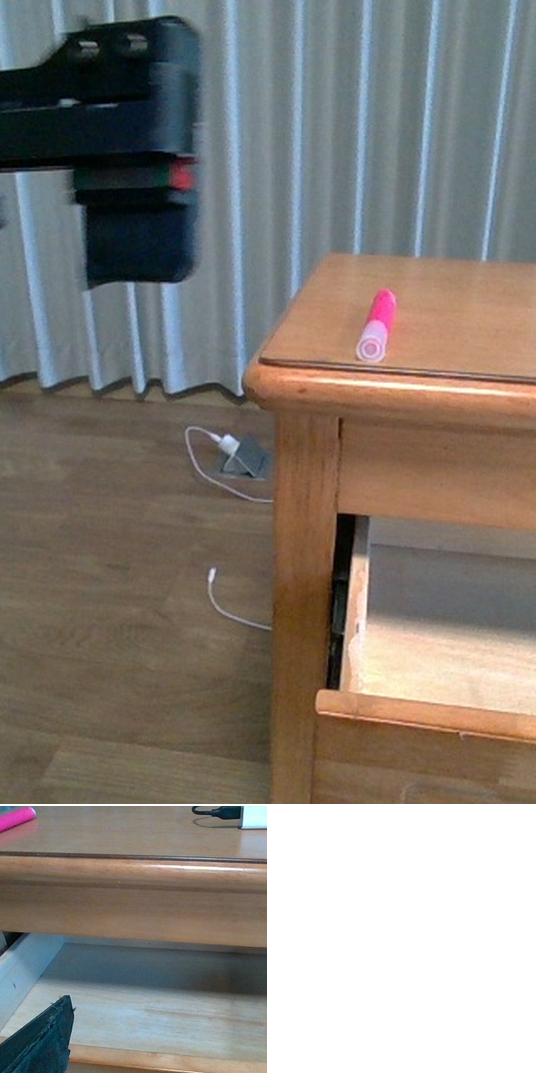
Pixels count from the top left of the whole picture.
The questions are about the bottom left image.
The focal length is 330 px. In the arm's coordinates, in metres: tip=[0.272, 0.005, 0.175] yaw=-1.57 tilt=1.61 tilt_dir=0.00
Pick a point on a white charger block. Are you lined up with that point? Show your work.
White charger block: at (264, 808)
Spot straight below the gripper: (198, 1065)
Error right in the image ≈ 0.092 m
Error up in the image ≈ 0.299 m
Image right, in the arm's axes = (cos(yaw), sin(yaw)) = (cos(-1.57), sin(-1.57)) = (0.001, -1.000)
Image up, in the arm's axes = (-sin(yaw), cos(yaw)) = (1.000, 0.001)
Move = error right * image right + error up * image up = 0.092 * (0.001, -1.000) + 0.299 * (1.000, 0.001) = (0.299, -0.092) m
Goal = tip + move = (0.272, 0.005) + (0.299, -0.092) = (0.571, -0.087) m
Length of the move = sqrt(0.299^2 + (-0.092)^2) = 0.313 m
Lined up (within 0.02 m)? 0.313 >= 0.02, so no
